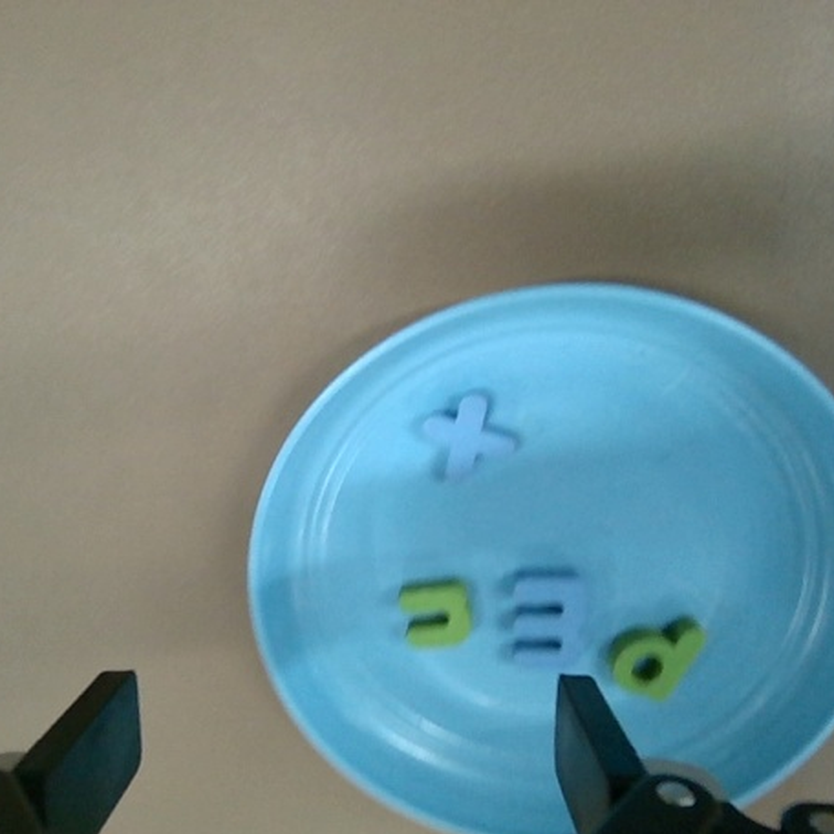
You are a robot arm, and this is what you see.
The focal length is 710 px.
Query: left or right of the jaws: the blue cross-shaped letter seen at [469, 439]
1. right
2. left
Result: 1
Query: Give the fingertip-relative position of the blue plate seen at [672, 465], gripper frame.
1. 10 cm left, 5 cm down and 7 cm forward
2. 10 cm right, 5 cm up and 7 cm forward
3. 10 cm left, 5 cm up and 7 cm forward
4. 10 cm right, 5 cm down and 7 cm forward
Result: 2
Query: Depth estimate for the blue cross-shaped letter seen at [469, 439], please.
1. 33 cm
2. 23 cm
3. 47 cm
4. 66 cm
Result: 2
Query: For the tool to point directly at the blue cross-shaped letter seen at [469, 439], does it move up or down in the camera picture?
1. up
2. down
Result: 1
